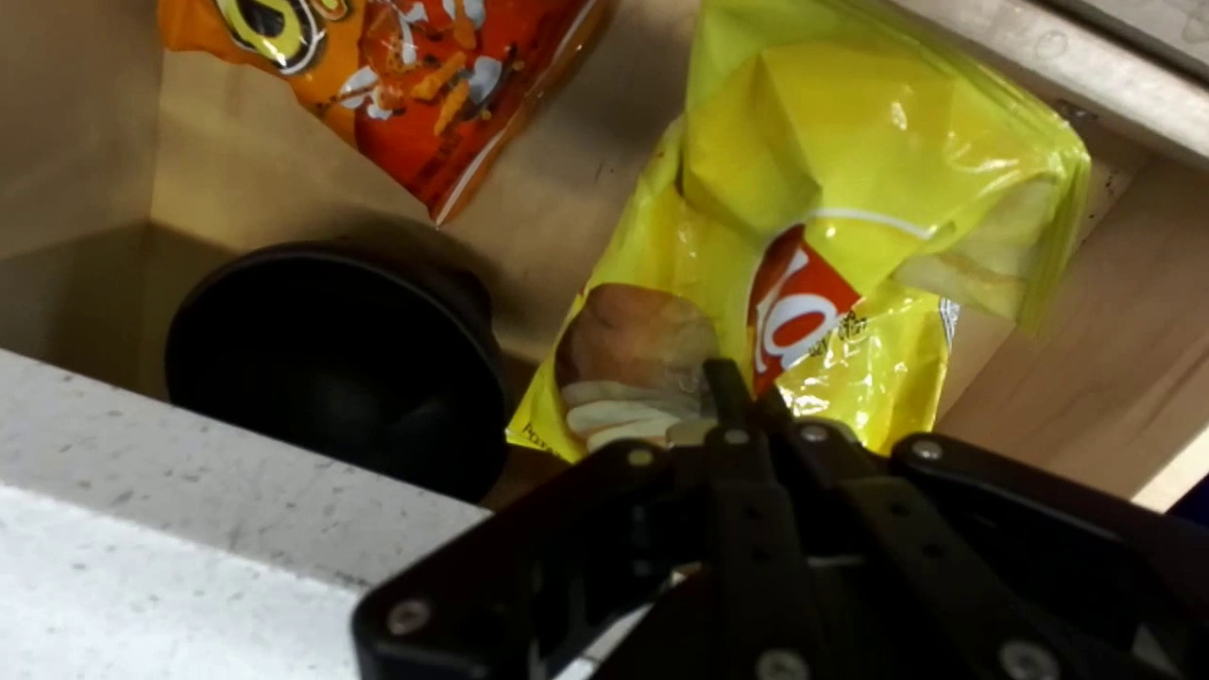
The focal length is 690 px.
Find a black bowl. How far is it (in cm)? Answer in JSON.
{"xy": [333, 352], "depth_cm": 23.8}
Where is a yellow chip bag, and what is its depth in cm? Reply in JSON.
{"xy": [862, 178], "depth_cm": 13.4}
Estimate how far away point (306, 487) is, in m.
0.159
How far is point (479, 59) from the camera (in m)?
0.208
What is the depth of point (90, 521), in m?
0.143
